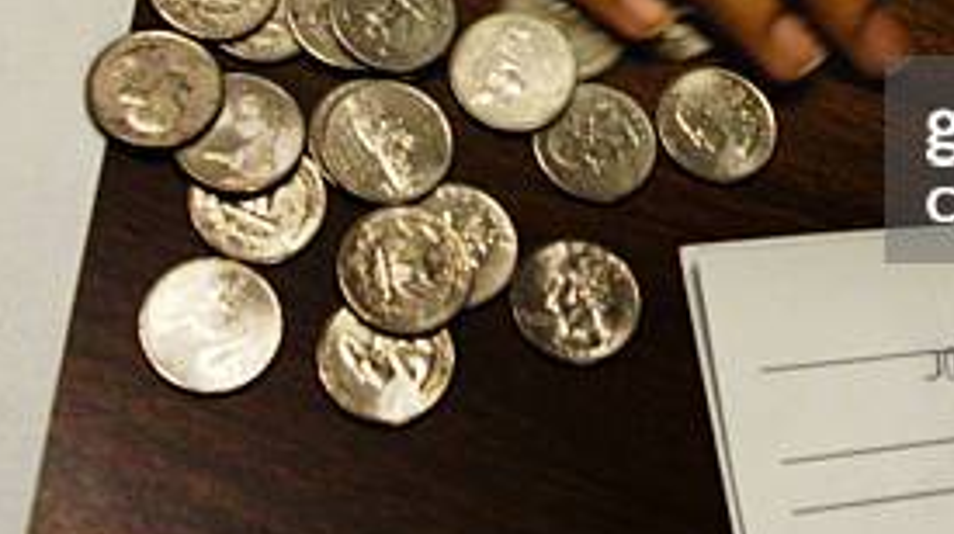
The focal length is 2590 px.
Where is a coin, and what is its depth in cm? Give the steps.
Location: (209, 324)
Opposite edges: (140, 331), (279, 320)
Size in the image = sqrt((279 - 140)^2 + (331 - 320)^2) = 139 px
Actual size: about 2.4 cm
Distance from the camera = focal length * actual size / size in the image = 2590 * 2.4 / 139 = 44.7 cm
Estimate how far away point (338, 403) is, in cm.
44.1
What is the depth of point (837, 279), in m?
0.472
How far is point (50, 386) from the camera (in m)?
0.430
